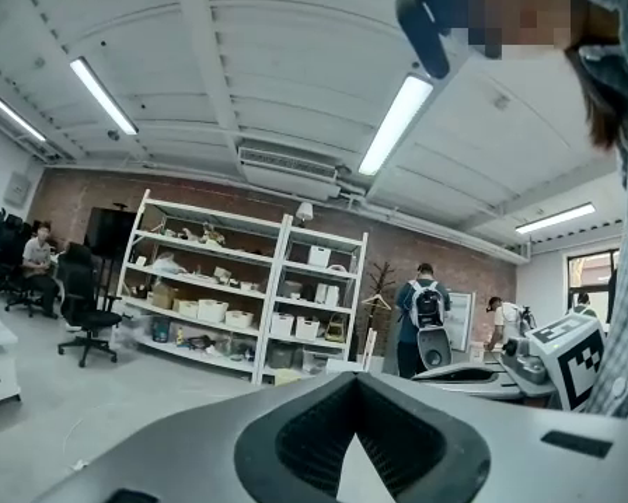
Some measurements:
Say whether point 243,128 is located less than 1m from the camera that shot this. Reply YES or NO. NO
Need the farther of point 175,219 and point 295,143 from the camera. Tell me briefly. Point 175,219 lies farther out.
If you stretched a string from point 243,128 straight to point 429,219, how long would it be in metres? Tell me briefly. My estimate is 3.28m.
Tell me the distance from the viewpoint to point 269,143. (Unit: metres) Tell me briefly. 2.66m from the camera.
